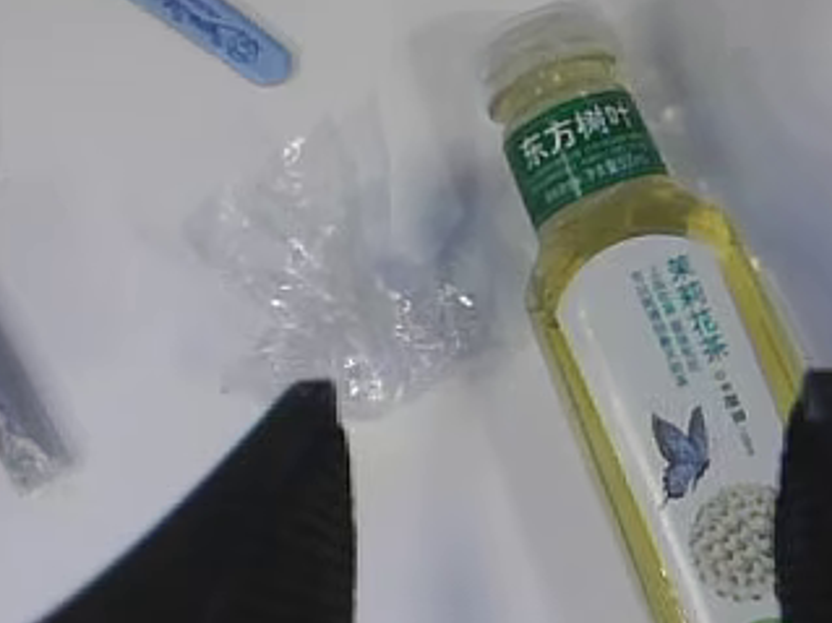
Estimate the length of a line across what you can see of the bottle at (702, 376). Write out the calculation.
Actual span ≈ 6.0 cm
Endpoints: (574, 427), (792, 341)
Span in the image = √((792 - 574)² + (427 - 341)²) = 234 px
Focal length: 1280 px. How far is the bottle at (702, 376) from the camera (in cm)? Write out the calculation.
Depth = focal length × actual span / span in the image = 1280 × 6.0 / 234 = 32.8 cm
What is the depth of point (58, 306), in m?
0.404
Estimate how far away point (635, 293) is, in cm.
32.3
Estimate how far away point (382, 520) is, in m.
0.375
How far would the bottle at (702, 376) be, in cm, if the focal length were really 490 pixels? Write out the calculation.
Depth = focal length × actual span / span in the image = 490 × 6.0 / 234 = 12.6 cm
